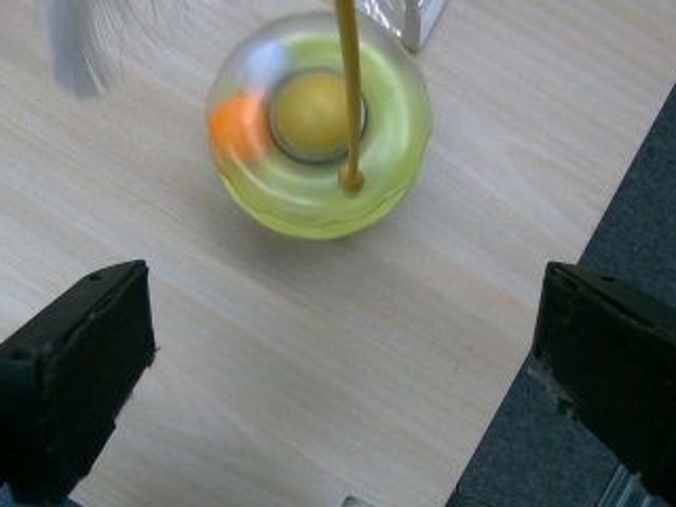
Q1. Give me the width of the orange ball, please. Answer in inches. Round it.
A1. About 1 inch, judging by the image.

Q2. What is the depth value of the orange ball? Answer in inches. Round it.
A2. Somewhere near 7 inches.

